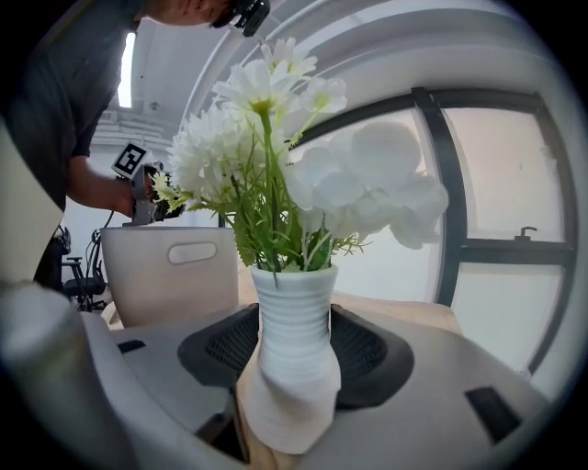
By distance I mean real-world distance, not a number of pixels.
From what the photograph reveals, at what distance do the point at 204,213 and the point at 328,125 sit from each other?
2016 mm

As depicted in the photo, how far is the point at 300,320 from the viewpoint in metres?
0.07

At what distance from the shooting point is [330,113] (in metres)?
0.73

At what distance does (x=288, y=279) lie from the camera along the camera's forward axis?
69 mm

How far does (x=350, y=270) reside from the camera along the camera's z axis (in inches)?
31.35

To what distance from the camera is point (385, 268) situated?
0.68 m

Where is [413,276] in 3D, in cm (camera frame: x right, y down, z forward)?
(62.9, 21.0, 57.8)

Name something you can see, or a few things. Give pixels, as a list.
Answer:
- white ribbed vase [294, 304]

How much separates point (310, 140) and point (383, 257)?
989mm

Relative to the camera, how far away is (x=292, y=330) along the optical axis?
75 millimetres

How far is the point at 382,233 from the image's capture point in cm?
68.4

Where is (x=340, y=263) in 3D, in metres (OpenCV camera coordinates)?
(0.288, 0.168, 0.822)

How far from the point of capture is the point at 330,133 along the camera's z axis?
860 millimetres
